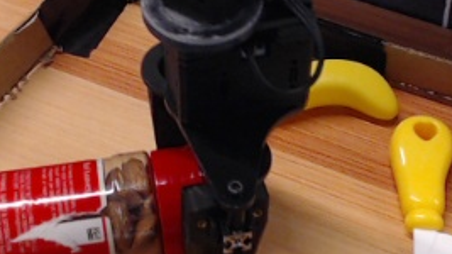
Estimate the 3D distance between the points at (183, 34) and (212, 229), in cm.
7.5
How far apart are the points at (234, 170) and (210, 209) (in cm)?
1.7
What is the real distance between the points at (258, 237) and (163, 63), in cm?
7.7
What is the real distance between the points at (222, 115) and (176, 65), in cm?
2.6
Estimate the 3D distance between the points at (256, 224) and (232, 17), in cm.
8.5
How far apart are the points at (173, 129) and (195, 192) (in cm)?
6.5
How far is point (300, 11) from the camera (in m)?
0.336
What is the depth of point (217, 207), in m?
0.355
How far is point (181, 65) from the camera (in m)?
0.334
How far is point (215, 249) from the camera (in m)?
0.392
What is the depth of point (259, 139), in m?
0.357
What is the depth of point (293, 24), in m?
0.333
